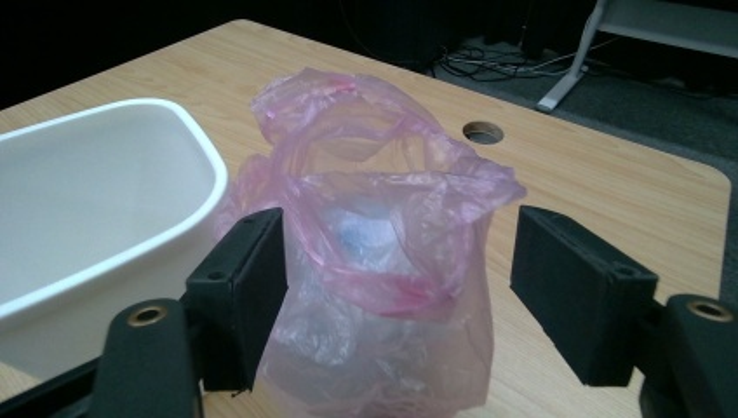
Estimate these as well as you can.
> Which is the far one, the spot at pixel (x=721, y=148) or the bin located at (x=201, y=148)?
the spot at pixel (x=721, y=148)
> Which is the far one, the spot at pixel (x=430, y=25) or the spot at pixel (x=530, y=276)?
the spot at pixel (x=430, y=25)
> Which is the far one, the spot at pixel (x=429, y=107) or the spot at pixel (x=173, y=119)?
the spot at pixel (x=429, y=107)
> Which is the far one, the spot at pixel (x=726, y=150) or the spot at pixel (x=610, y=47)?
the spot at pixel (x=610, y=47)
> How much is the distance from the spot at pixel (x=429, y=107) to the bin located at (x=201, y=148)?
approximately 36.9 centimeters
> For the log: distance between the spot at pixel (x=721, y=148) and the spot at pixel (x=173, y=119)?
approximately 201.8 centimeters
